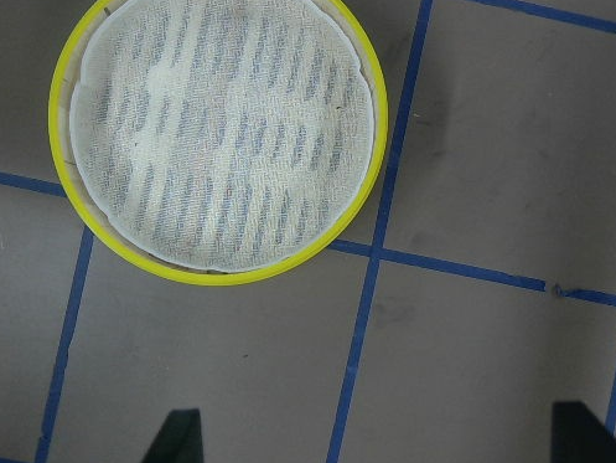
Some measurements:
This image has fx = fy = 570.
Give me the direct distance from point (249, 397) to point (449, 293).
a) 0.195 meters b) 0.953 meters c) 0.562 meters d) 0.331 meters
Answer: a) 0.195 meters
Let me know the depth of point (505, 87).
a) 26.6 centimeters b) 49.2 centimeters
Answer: b) 49.2 centimeters
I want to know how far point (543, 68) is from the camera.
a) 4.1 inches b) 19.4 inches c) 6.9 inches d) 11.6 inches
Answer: b) 19.4 inches
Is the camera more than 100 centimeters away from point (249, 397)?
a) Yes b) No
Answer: b) No
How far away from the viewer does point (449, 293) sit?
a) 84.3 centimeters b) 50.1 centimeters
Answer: b) 50.1 centimeters
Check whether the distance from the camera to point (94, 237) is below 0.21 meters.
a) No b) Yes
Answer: a) No
